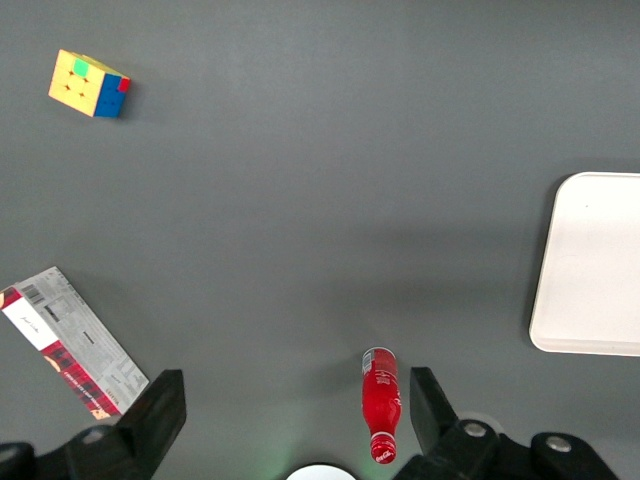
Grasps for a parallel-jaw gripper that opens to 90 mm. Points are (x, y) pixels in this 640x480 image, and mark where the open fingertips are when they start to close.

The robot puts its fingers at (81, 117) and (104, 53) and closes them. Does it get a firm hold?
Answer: Yes

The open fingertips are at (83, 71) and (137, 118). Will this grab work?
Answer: No

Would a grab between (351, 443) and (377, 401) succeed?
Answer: No

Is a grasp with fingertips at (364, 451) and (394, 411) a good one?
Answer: Yes

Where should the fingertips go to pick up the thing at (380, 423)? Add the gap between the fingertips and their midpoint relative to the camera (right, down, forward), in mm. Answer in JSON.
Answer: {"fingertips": [[356, 433], [407, 433]], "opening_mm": 62, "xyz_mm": [73, 232, 477]}

